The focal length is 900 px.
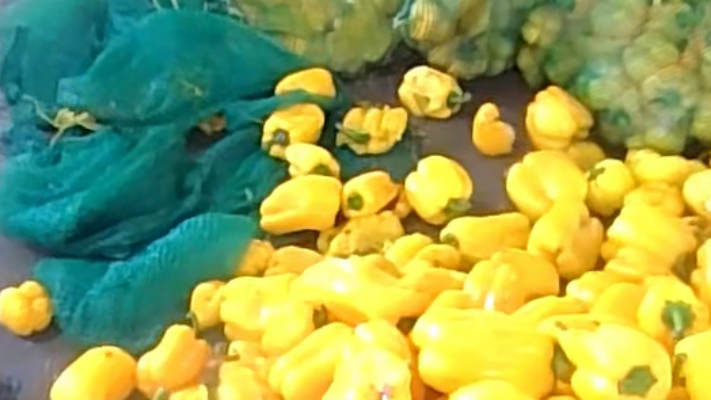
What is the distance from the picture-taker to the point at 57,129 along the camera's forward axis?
145.6 centimetres

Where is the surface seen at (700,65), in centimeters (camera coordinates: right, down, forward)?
(53.8, -20.9, 138.4)

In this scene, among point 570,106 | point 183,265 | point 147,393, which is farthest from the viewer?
point 570,106

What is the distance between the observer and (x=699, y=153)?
134.8 cm

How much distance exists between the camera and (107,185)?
129.7 centimetres

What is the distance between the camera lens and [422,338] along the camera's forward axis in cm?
82.5

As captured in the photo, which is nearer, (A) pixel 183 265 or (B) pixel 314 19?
(A) pixel 183 265

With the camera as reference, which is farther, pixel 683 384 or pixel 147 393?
pixel 147 393

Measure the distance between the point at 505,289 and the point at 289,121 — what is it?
543 millimetres

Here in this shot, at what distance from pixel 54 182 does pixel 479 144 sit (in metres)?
0.627

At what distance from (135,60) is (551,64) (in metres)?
0.694

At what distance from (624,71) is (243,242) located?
2.147ft

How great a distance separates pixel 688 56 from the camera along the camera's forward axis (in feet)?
4.515

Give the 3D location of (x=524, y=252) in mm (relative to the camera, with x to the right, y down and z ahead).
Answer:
(214, 67, 1129)

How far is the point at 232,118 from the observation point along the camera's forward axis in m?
1.432

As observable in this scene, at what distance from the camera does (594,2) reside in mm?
1462

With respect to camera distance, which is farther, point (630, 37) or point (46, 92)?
point (46, 92)

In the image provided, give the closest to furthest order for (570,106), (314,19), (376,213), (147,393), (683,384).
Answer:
1. (683,384)
2. (147,393)
3. (376,213)
4. (570,106)
5. (314,19)

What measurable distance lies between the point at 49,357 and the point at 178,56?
58.1cm

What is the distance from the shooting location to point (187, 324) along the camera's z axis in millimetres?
1058

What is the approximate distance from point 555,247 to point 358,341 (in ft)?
1.287

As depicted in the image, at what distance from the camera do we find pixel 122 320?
109.2cm

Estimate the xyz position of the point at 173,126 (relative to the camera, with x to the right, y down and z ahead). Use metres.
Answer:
(-0.286, -0.114, 1.421)
